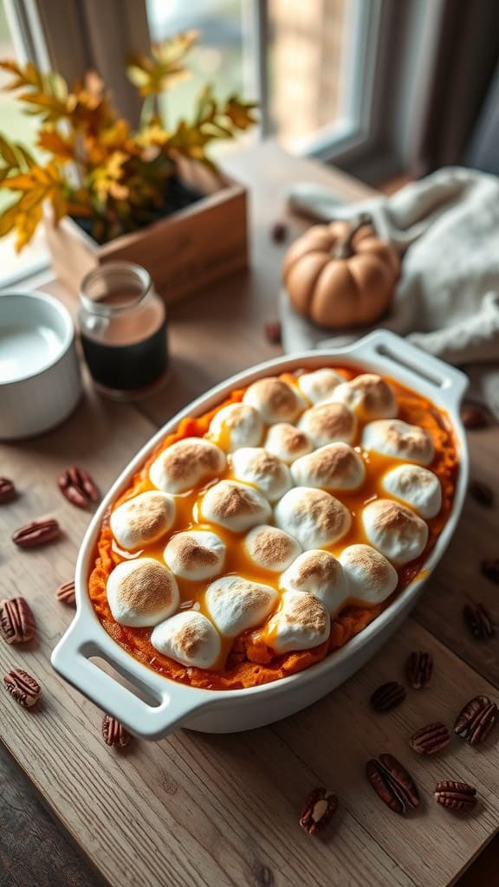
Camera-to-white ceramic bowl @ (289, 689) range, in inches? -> The estimated depth of the white ceramic bowl @ (289, 689) from the camera is 30.2 inches.
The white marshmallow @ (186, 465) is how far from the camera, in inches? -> The scene depth at the white marshmallow @ (186, 465) is 33.1 inches.
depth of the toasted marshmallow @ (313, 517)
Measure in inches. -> The camera sees the toasted marshmallow @ (313, 517) at a depth of 32.2 inches.
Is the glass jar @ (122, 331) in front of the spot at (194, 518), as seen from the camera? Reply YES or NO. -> NO.
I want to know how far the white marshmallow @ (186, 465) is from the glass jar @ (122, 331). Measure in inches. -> Measured in 3D, the distance from the white marshmallow @ (186, 465) to the glass jar @ (122, 331) is 6.9 inches.
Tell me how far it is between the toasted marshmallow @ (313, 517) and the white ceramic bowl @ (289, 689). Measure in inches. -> Taking depth into account, the toasted marshmallow @ (313, 517) and the white ceramic bowl @ (289, 689) are 4.6 inches apart.
